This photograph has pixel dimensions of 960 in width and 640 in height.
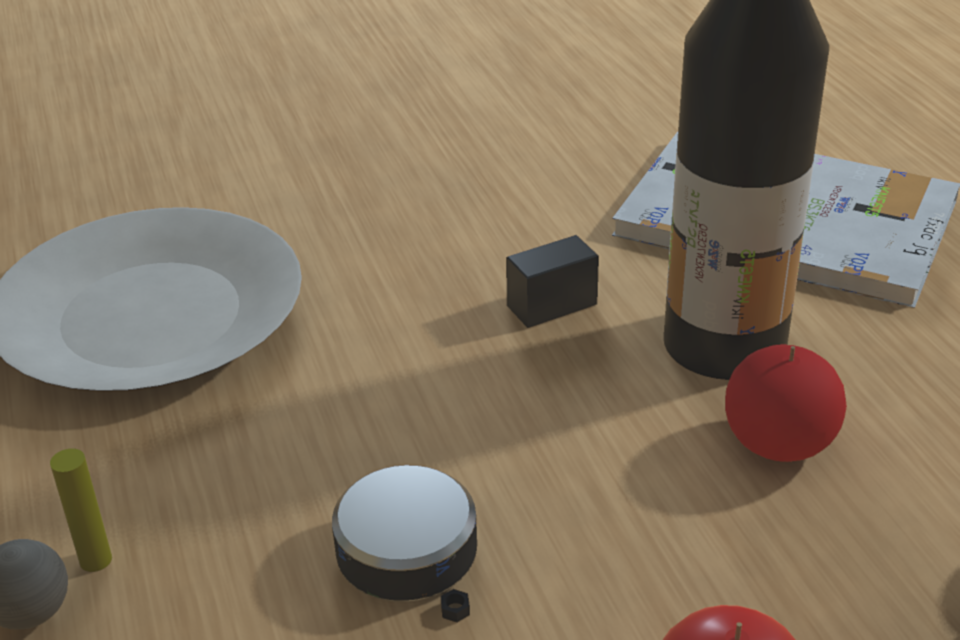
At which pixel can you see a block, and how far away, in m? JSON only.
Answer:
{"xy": [552, 280], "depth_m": 0.969}

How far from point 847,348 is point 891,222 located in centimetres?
15.1

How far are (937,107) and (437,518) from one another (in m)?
0.709

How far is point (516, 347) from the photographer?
967mm

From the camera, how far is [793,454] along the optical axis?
32.88 inches

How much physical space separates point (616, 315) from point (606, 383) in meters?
0.080

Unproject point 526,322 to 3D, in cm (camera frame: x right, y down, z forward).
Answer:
(3.4, 0.2, 98.1)

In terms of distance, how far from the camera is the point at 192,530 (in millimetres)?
829

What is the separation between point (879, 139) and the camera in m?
1.193

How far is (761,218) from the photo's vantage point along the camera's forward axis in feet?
2.796

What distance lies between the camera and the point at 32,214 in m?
1.129

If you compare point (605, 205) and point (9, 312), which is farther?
point (605, 205)

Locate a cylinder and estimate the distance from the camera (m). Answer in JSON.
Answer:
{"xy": [81, 509], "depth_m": 0.773}

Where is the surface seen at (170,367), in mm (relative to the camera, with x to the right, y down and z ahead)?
(-218, 33, 946)

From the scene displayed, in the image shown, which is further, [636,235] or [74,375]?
[636,235]

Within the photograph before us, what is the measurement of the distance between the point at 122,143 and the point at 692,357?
1.921 ft

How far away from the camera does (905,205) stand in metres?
1.073

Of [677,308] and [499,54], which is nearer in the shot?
[677,308]

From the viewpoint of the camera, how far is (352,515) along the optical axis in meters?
0.787
